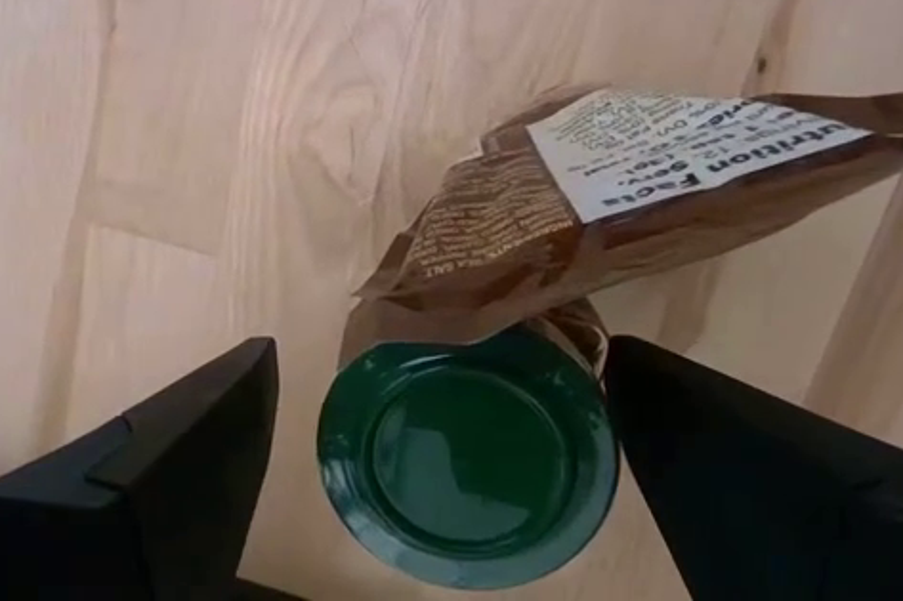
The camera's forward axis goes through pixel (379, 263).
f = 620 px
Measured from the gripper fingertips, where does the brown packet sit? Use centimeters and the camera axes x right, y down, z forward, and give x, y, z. (2.3, -2.7, -2.7)
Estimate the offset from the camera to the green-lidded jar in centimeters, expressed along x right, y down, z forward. (1.3, 2.7, 8.7)
